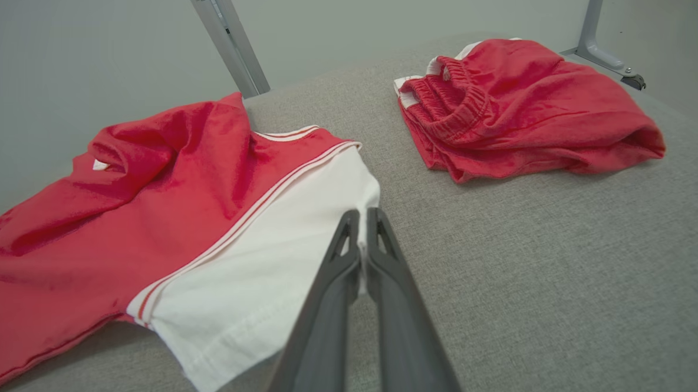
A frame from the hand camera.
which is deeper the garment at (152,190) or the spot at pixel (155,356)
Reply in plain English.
For the garment at (152,190) versus the spot at pixel (155,356), the deeper object is the garment at (152,190).

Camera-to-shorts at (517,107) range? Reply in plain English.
Judging by eye, the shorts at (517,107) are 0.193 m from the camera.

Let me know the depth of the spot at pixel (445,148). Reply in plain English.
The camera is separated from the spot at pixel (445,148) by 0.212 m.

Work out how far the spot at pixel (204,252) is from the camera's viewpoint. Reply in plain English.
The spot at pixel (204,252) has a depth from the camera of 0.187 m.

